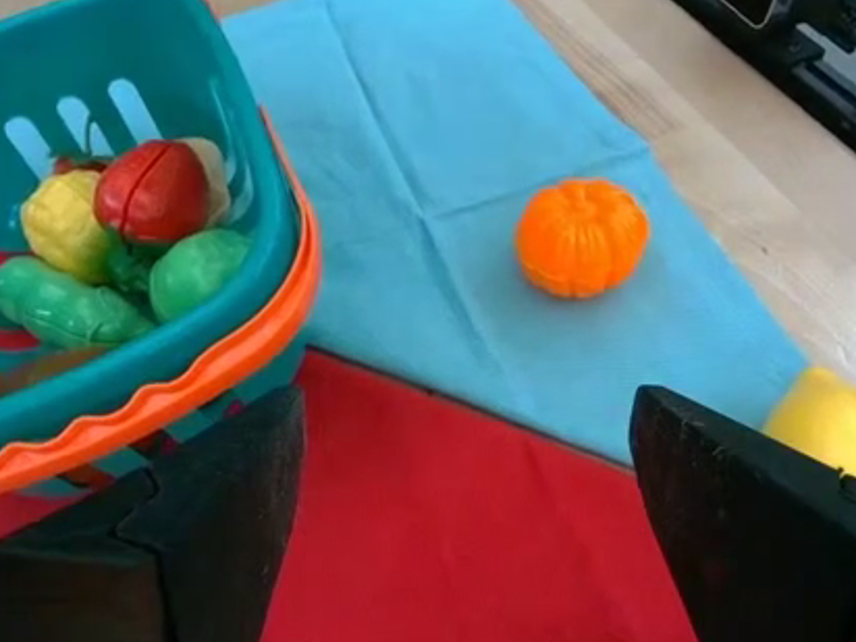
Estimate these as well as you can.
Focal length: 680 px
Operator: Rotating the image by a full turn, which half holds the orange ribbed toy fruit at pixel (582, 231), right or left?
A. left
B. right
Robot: B
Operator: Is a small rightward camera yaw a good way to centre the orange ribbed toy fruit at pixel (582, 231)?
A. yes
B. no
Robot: A
